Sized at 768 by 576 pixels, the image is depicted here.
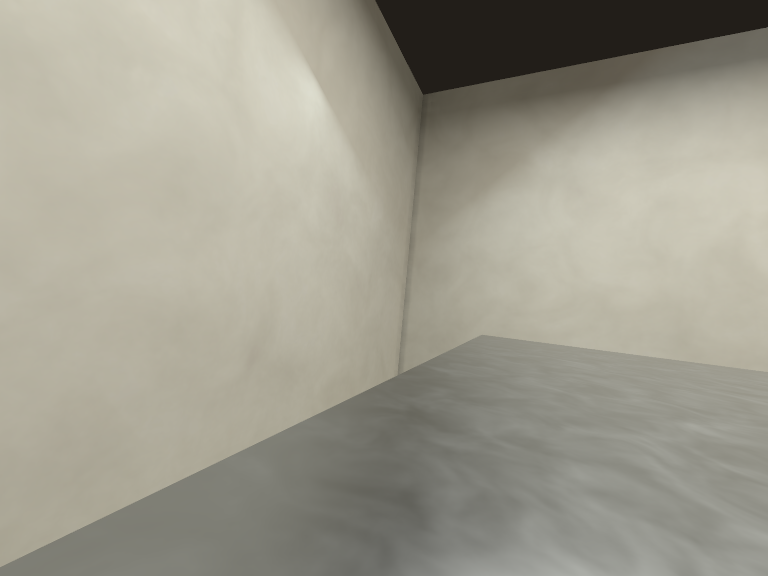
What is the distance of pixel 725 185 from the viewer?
5.957ft

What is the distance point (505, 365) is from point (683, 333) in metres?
2.023

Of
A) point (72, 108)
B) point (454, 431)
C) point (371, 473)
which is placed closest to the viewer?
point (371, 473)

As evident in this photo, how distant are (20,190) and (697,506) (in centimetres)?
106.8

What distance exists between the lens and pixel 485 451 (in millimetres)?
216

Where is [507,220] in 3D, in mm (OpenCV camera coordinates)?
(894, -489, 2302)

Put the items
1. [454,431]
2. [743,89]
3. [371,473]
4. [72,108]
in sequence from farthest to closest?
[743,89] → [72,108] → [454,431] → [371,473]

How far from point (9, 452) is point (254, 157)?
1001mm

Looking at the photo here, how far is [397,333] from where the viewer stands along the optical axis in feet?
8.263

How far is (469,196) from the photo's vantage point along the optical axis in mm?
2429

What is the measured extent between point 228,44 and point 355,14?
977 mm

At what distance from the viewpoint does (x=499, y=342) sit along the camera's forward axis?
2.922 ft

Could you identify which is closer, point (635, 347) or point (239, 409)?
point (239, 409)

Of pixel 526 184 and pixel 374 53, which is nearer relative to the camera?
pixel 374 53

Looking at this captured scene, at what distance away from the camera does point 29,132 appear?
0.648 m

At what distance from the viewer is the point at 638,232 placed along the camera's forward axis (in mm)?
1972

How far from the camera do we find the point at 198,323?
39.62 inches

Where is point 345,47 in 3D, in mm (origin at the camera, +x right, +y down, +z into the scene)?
(-195, -1219, 1611)

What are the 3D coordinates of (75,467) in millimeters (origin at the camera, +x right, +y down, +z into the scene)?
(-732, 426, 754)

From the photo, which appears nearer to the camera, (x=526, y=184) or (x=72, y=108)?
(x=72, y=108)

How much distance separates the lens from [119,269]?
80.5 cm

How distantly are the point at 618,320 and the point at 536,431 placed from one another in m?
2.188

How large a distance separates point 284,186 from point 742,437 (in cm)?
136.4
